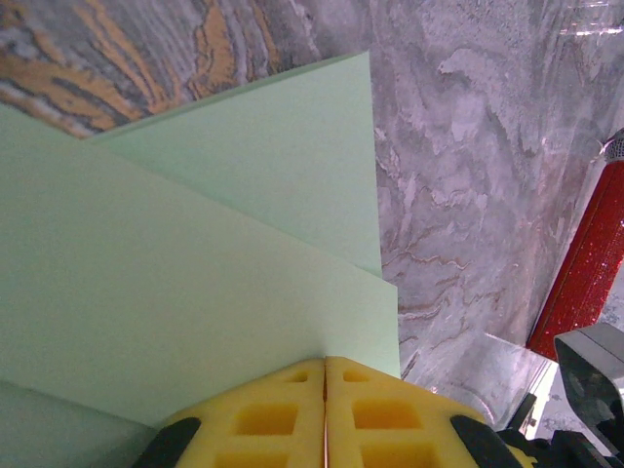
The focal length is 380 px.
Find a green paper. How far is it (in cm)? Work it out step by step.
Pixel: (150, 297)
Opposite edges: (122, 416), (215, 202)
Apparent size = sqrt((215 - 122)^2 + (416 - 202)^2) = 233 px
Physical size ≈ 3.6 cm
Depth = focal length * physical size / apparent size = 380 * 3.6 / 233 = 5.9 cm
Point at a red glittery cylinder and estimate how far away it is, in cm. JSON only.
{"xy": [575, 302], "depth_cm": 32.1}
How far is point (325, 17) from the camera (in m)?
0.067
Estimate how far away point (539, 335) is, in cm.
32.8
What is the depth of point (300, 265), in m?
0.078
